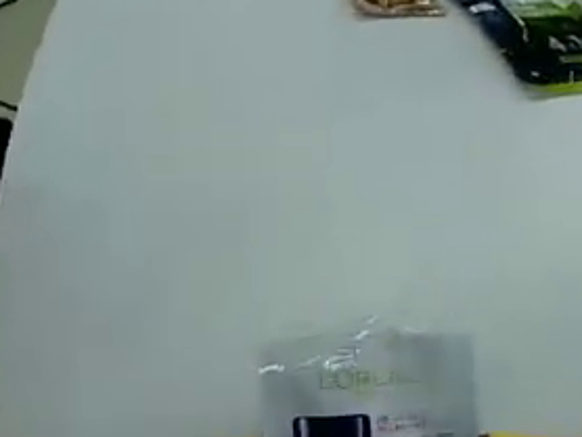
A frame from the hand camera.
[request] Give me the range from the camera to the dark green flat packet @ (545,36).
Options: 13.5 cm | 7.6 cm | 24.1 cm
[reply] 24.1 cm
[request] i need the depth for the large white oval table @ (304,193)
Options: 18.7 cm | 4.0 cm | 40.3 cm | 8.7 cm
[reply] 18.7 cm
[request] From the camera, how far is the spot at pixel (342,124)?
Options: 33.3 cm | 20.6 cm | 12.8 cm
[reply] 20.6 cm
